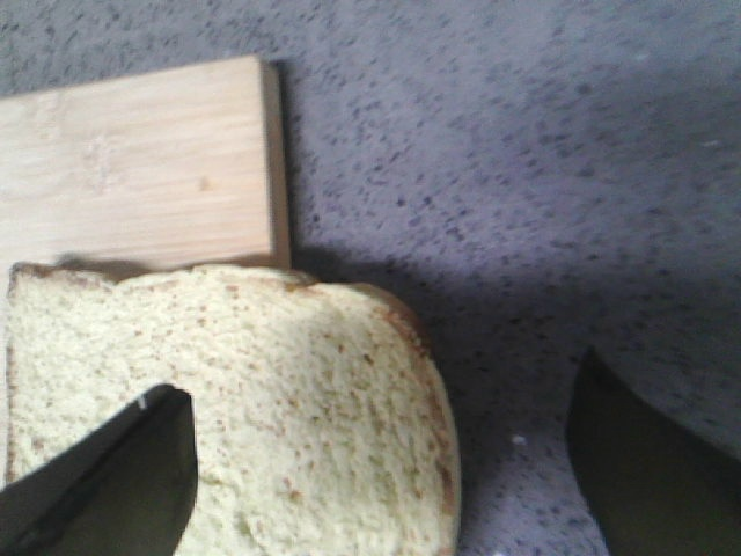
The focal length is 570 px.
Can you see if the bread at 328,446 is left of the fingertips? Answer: Yes
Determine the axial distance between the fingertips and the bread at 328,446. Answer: ~0.031 metres
